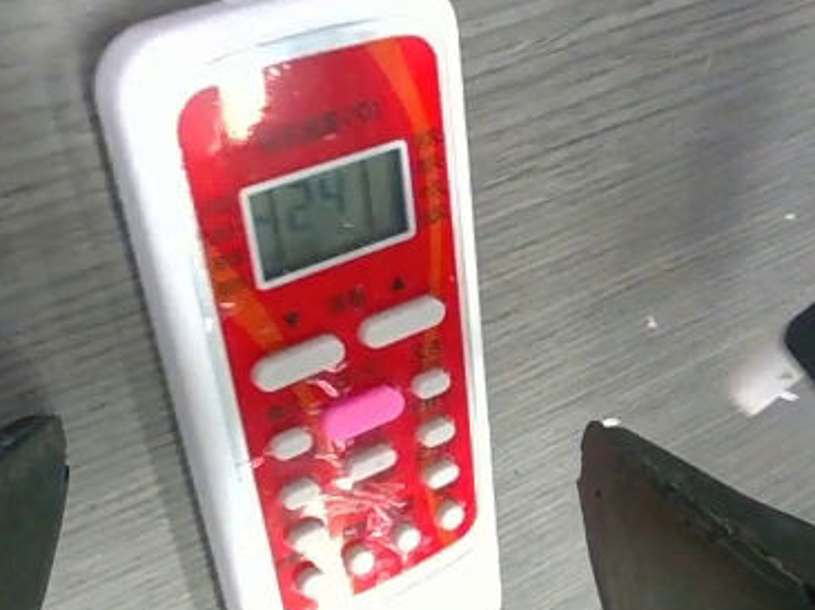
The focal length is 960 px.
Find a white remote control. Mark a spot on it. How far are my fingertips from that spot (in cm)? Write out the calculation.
Where the fingertips would meet: at (315, 444), depth: about 14.9 cm
White remote control: at (279, 94), depth: about 13.2 cm
Ahead = object depth - fingertip depth = 13.2 - 14.9 = -1.7 cm
Right of the fingertips: about -0.5 cm
Down from the fingertips: about -5.0 cm
Straight-line distance = sqrt(ahead^2 + right^2 + down^2) = sqrt((-1.7)^2 + (-0.5)^2 + (-5.0)^2) = 5.3 cm
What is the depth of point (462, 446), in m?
0.173
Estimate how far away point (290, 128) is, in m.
0.135
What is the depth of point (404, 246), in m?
0.151
